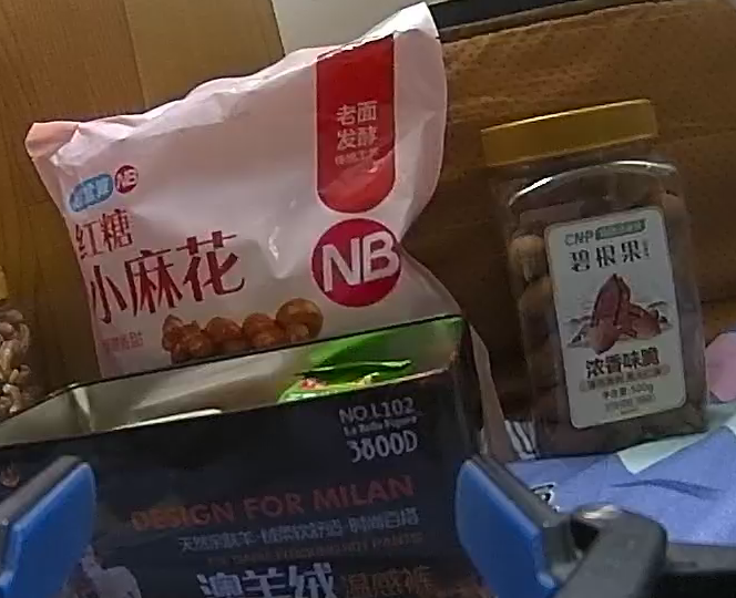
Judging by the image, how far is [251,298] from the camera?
0.402 meters

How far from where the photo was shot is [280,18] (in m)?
0.472

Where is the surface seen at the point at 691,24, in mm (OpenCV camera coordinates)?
(199, -162, 454)

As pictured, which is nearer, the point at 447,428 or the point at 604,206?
the point at 447,428

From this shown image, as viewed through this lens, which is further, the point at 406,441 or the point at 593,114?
the point at 593,114

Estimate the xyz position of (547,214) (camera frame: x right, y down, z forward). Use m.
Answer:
(0.085, -0.039, 0.383)

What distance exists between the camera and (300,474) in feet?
0.876

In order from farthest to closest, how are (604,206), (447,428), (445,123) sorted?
(445,123) → (604,206) → (447,428)

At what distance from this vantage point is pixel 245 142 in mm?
416

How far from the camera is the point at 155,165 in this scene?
41.5 cm

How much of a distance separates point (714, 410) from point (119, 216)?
324 millimetres

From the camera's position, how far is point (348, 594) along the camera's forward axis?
27.1 cm

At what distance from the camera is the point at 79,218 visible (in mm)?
431

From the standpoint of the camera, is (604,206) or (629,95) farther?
(629,95)

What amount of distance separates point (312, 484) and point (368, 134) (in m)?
0.213

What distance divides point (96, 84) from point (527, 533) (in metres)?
0.441

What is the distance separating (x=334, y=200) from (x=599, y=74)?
0.179 m

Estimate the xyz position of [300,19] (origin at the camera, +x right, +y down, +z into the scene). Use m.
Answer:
(-0.038, -0.167, 0.473)

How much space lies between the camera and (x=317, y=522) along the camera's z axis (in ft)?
0.882

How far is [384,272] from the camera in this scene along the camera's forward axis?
0.394 meters

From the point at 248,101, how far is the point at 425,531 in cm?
24.7

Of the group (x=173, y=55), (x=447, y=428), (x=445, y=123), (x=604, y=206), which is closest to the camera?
(x=447, y=428)

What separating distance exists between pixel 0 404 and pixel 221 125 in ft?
0.629
